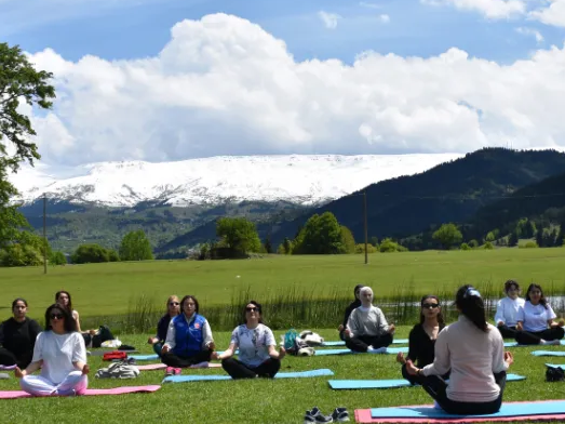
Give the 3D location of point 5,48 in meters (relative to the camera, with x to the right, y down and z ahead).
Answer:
(-13.43, -7.96, 43.05)

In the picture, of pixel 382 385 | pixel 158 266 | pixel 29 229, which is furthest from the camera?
pixel 158 266

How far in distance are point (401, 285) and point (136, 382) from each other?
117ft

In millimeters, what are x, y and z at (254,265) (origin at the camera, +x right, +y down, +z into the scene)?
(-2412, 4631, 75516)

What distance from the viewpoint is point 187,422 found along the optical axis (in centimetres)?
995

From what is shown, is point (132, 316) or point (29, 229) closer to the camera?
point (132, 316)

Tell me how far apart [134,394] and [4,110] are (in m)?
32.0

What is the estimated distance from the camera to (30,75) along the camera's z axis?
42.5 metres

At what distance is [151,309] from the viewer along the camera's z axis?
33.3 metres

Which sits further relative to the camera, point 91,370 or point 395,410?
point 91,370

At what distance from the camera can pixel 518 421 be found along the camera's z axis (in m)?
9.09

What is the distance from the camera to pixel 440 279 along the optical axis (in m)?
53.5

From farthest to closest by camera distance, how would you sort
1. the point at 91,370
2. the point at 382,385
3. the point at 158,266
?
the point at 158,266, the point at 91,370, the point at 382,385

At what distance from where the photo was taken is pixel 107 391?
12.8 m

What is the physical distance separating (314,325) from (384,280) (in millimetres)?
25574

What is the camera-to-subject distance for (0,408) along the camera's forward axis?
1142 centimetres

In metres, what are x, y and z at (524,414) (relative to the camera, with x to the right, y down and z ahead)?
(2.60, 2.18, 9.23)

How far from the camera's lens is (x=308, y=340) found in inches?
771

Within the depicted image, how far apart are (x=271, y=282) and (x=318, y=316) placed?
77.9 feet

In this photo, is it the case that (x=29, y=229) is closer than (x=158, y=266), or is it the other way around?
(x=29, y=229)

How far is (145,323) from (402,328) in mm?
9541

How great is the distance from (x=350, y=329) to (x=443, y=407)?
8.28 metres

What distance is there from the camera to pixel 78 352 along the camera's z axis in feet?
40.9
